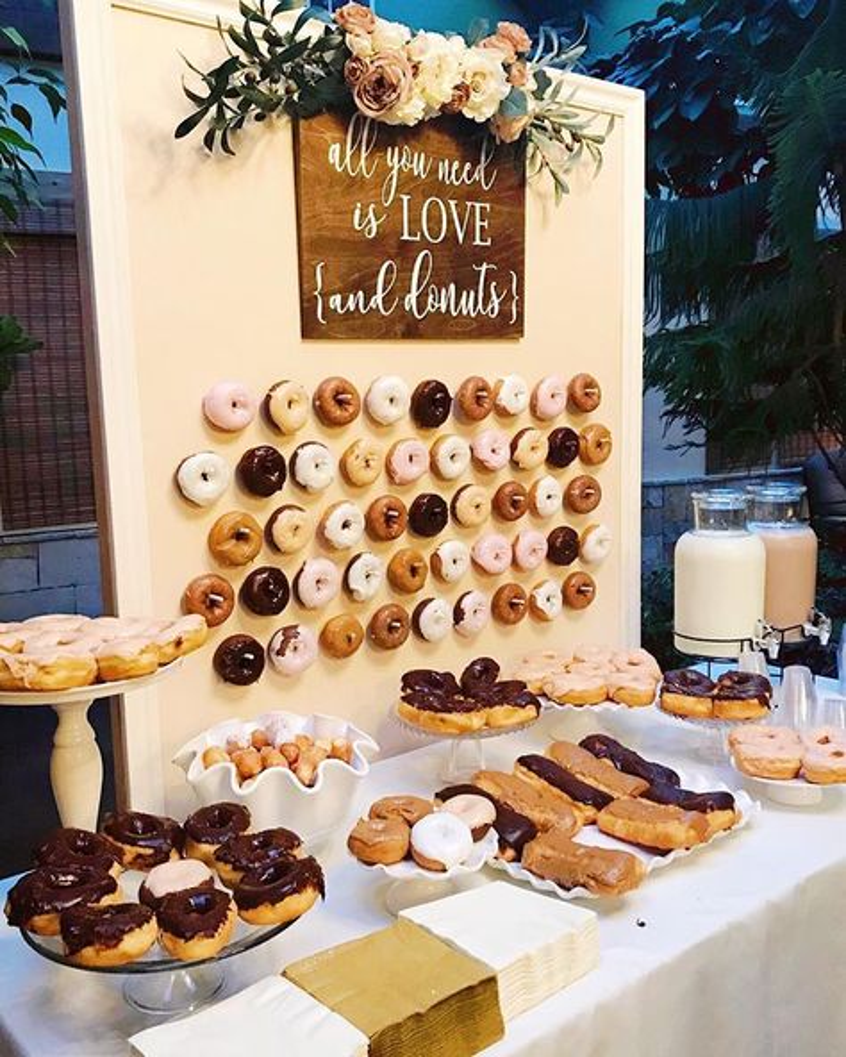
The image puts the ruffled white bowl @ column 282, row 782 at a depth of 1.81 m.
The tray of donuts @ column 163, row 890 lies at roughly 1.57 m from the camera.
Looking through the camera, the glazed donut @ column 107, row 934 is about 1.49 m away.
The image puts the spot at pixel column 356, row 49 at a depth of 2.00 m.
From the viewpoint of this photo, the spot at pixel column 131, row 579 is 1.95 m away.
